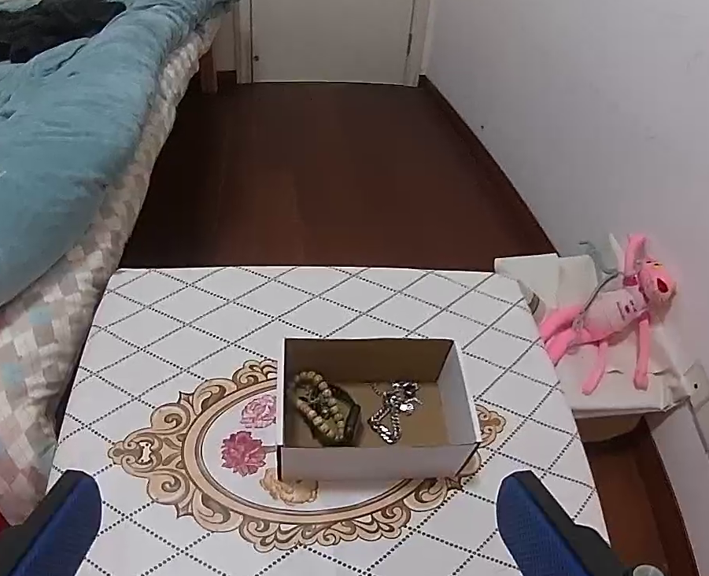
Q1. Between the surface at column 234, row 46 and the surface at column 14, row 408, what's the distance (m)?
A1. About 2.148 meters

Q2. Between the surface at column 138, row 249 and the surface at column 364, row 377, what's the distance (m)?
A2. About 1.025 meters

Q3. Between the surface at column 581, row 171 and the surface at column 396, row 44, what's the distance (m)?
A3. About 1.431 meters

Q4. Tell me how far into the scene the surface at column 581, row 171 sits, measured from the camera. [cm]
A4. About 119.4 centimeters

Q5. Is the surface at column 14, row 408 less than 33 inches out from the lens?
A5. Yes

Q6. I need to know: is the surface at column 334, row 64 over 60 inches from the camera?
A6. Yes

